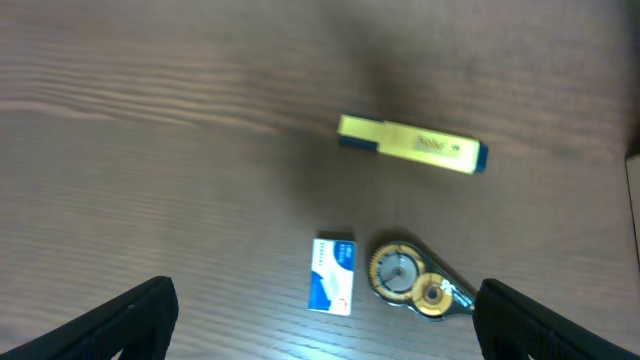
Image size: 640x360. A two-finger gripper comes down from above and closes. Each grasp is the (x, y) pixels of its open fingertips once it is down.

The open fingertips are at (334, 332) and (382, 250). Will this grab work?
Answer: No

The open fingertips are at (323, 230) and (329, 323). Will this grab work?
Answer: Yes

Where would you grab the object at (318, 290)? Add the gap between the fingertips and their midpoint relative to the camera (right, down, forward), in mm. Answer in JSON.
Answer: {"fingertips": [[299, 270], [367, 278]], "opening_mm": 52, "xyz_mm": [8, 72, 248]}

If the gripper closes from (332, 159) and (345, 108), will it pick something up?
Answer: No

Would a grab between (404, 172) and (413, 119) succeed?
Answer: Yes

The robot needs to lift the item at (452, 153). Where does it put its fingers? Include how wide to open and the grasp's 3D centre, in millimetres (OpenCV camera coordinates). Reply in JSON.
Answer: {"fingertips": [[404, 172], [416, 120]], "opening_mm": 45, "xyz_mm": [72, -28, 263]}

